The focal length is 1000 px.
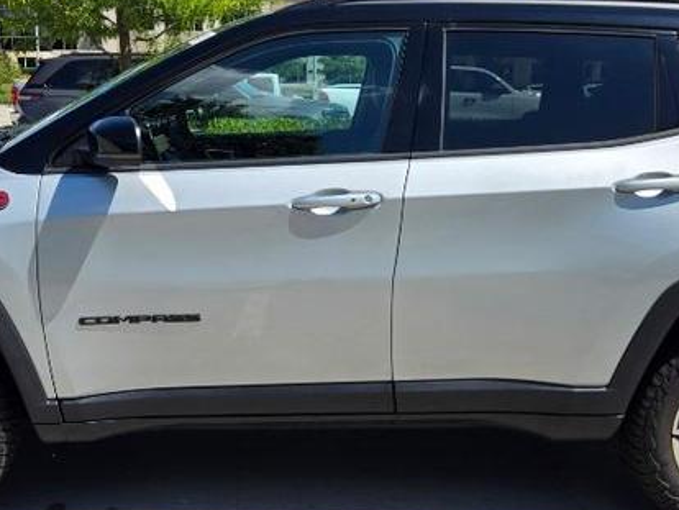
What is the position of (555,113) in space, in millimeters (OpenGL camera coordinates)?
(731, 477, -3418)

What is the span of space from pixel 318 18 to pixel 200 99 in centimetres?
50

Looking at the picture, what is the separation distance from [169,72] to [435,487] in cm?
192

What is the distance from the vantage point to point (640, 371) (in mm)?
3420

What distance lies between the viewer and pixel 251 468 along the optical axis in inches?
164

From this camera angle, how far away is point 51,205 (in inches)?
129

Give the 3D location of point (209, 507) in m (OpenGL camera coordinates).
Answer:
(-0.50, -0.96, -3.77)

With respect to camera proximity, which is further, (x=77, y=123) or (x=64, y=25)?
(x=64, y=25)

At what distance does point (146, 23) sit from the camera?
11.9 m

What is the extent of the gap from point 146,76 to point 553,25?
4.64 feet

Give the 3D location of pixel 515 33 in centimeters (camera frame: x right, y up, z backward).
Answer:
(61, 76, -348)

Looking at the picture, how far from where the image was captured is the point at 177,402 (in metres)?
3.41

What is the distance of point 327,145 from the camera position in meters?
3.41

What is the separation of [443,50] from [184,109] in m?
0.91

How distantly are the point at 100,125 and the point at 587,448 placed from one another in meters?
2.64

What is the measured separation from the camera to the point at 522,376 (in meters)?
3.44

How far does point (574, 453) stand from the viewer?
4.42 m

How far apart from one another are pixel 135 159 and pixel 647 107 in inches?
68.1

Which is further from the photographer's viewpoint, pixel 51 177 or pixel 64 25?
pixel 64 25

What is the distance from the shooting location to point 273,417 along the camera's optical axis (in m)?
3.46
